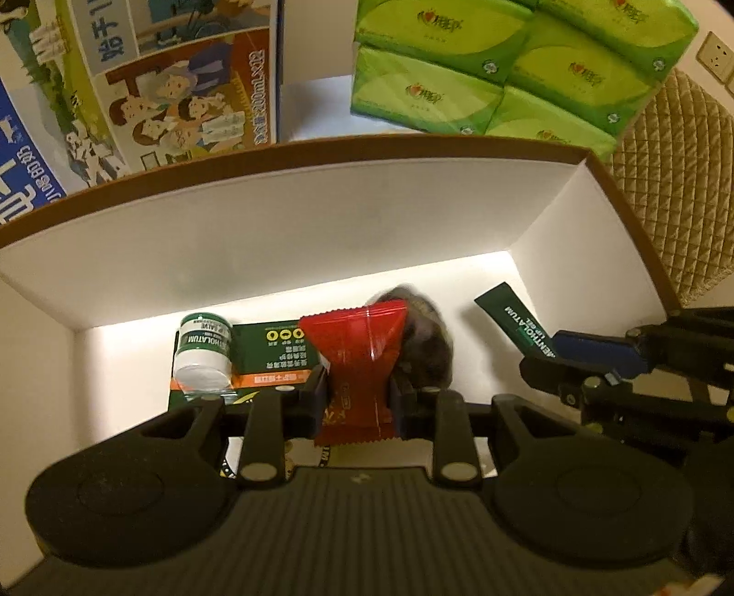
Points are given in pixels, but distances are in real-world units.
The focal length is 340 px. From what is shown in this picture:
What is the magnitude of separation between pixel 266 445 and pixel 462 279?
19.8cm

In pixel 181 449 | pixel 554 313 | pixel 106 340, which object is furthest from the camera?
pixel 554 313

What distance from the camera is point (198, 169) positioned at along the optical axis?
0.110 m

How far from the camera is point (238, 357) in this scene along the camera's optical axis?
18.6cm

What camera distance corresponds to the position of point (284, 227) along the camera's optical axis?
0.509 ft

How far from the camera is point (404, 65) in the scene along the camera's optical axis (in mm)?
242

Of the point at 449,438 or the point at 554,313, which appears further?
the point at 554,313

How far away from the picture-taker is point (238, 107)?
211 millimetres

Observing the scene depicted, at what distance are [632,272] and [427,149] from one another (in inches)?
5.22

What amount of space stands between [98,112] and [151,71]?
4.5 cm

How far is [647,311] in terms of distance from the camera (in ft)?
0.451

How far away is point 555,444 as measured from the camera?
0.062 m

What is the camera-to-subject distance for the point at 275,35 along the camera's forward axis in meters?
0.172

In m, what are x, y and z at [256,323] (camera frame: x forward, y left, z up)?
(0.201, 0.063, -0.020)

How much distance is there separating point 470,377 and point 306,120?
0.263 metres

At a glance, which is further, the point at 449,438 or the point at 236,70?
the point at 236,70

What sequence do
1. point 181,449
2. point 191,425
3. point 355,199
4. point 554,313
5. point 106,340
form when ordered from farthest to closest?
point 554,313 > point 106,340 > point 355,199 > point 191,425 > point 181,449

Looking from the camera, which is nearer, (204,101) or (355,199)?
(355,199)

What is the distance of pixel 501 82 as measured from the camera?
0.232m

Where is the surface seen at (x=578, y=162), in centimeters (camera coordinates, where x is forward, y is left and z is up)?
(16.1, -12.9, 7.6)

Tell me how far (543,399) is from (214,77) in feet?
1.033

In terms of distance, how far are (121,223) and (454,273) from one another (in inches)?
8.20

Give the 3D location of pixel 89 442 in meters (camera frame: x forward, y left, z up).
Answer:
(0.149, 0.171, -0.096)
